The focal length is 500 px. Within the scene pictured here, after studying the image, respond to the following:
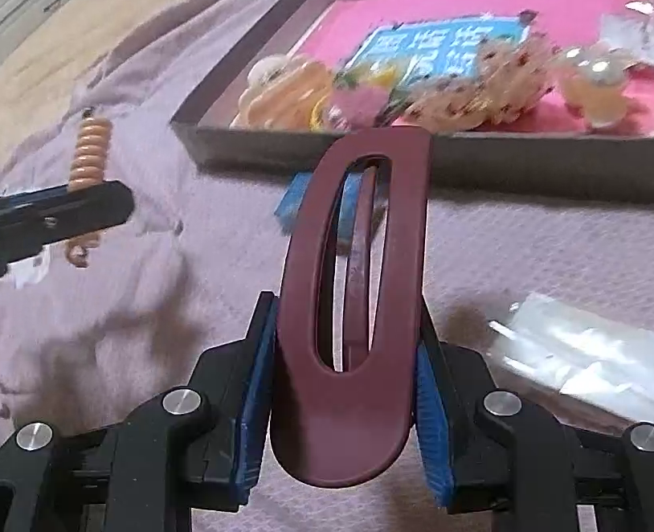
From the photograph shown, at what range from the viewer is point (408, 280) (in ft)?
0.350

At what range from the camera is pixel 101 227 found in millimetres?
188

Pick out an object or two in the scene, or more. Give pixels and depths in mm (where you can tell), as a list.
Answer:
- clear plastic bag [594, 358]
- maroon hair clip [357, 294]: 112 mm

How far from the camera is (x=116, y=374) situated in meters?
0.242

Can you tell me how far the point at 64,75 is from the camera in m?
0.658

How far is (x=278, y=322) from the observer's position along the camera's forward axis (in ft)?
0.359

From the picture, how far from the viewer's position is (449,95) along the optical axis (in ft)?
0.737

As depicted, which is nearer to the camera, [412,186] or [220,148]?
[412,186]

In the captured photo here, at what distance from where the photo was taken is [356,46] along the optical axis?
34.9 centimetres

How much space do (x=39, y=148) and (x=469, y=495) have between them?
53.8cm

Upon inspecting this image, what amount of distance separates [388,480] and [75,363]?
0.191 meters

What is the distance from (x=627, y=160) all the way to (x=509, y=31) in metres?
0.160

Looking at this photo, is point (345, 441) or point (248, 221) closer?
point (345, 441)

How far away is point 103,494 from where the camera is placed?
0.070 meters

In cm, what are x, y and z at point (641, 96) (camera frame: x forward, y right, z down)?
(21.3, 16.9, -8.4)

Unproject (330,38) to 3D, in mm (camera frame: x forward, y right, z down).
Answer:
(372, 2, -184)

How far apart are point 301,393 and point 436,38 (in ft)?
0.947

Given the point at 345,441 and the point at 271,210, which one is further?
the point at 271,210
